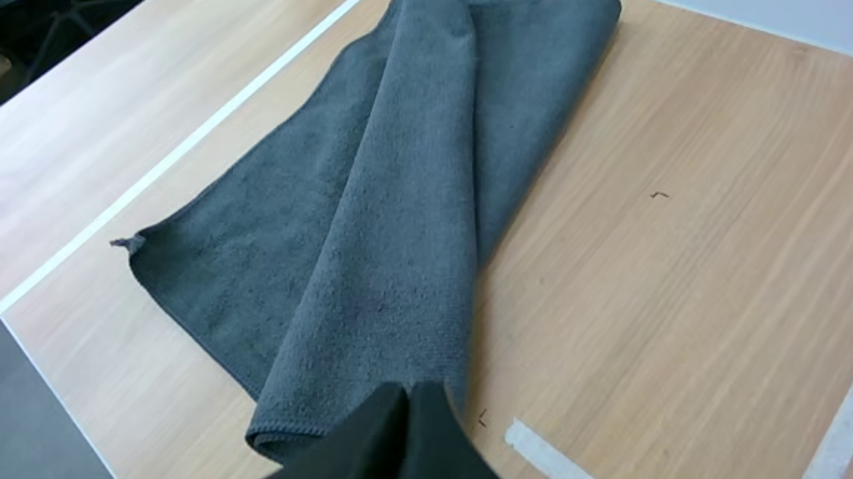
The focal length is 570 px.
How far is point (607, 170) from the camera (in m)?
0.337
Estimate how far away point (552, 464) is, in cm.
25.7
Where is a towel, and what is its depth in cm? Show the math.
Position in the image: (400, 187)
Edges: (236, 379), (618, 2)
Span in the image = sqrt((618 - 236)^2 + (379 - 2)^2) = 537 px
Physical span: about 33.5 cm
Distance = focal length * physical span / span in the image = 570 * 33.5 / 537 = 35.6 cm
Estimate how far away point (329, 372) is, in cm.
26.1
